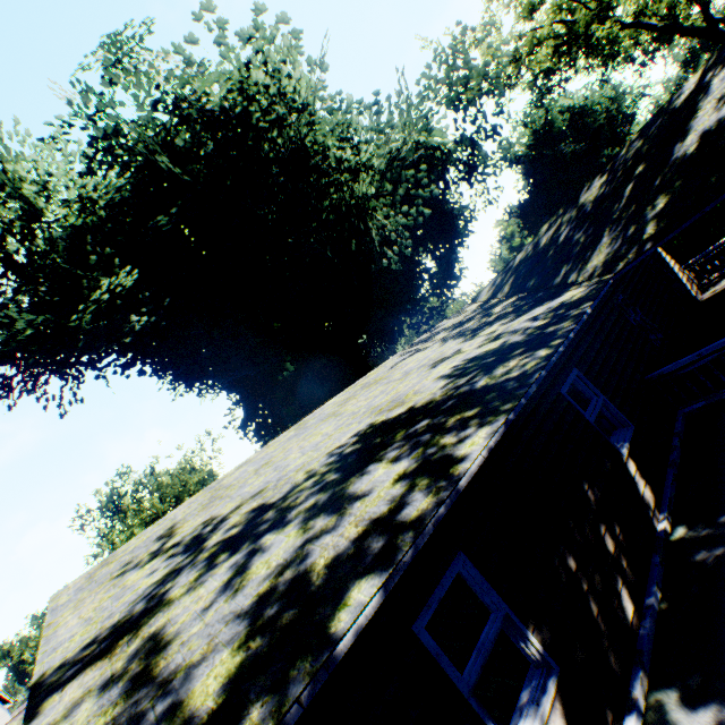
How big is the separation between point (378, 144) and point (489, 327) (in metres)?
14.2

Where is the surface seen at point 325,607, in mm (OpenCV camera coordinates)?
(-255, 1698, 2510)

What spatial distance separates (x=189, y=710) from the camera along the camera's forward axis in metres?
2.26

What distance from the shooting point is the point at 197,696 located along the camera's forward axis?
92.4 inches

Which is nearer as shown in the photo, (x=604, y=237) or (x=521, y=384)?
(x=521, y=384)

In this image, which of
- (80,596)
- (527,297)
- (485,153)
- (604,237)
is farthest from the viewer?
(485,153)

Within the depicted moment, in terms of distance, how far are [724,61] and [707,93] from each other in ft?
3.19

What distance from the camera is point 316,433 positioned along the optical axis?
25.1 feet

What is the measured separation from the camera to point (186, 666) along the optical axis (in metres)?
2.68

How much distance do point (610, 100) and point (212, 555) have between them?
97668mm

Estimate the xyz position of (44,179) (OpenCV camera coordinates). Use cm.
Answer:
(-1059, -610, 1209)

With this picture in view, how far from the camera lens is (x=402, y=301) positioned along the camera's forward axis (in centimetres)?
2125

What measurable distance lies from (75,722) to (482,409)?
14.7ft

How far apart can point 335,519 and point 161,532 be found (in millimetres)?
4681

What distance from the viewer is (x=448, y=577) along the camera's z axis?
4047mm

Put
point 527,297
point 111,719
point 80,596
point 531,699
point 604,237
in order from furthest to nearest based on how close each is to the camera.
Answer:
point 527,297 > point 604,237 > point 80,596 > point 531,699 > point 111,719

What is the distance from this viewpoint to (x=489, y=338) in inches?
304

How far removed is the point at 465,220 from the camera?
70.3 ft

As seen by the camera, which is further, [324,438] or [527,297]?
[527,297]

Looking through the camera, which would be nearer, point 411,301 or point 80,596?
point 80,596

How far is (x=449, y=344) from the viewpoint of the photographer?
9.38 m

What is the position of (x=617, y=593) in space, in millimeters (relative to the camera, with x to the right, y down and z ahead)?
(3466, 3128, 4918)

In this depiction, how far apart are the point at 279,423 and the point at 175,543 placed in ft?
63.4
